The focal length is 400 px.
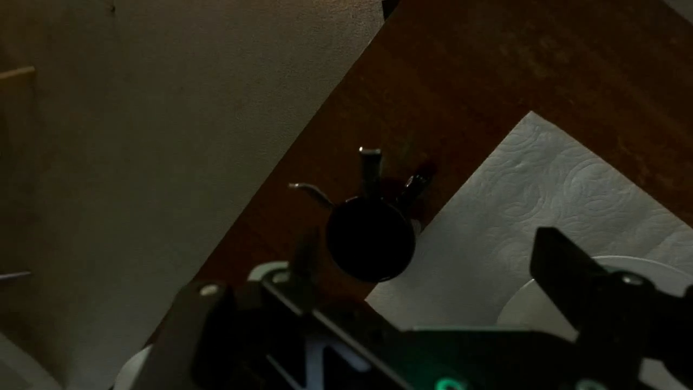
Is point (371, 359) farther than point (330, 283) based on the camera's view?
No

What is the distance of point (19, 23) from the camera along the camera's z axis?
1438mm

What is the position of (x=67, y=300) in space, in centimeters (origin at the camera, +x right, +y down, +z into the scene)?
(-119.8, 44.2, 169.0)

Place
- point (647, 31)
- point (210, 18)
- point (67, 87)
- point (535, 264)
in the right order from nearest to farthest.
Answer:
point (535, 264), point (647, 31), point (210, 18), point (67, 87)

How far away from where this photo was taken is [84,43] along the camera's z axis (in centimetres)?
138.9

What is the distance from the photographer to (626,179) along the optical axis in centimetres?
37.4

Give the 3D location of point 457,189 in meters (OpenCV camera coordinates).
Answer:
(0.115, -0.008, 0.420)

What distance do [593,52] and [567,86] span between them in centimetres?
3.5

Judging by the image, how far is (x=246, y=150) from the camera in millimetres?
1340

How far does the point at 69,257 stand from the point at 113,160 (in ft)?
1.633

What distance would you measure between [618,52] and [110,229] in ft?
5.551

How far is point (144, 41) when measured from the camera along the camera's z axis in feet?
4.377

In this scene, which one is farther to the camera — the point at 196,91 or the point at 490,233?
the point at 196,91

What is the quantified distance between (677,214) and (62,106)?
1.788 metres

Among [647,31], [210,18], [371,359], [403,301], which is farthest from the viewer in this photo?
[210,18]

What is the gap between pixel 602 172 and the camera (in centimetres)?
37.8

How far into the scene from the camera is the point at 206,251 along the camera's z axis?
4.840 ft

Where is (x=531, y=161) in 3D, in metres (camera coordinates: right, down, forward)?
(0.180, -0.035, 0.393)

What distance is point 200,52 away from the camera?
50.98 inches

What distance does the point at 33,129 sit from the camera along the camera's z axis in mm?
1527

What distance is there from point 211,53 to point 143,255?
818mm

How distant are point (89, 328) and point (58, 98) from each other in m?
0.958

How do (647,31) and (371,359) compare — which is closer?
(371,359)
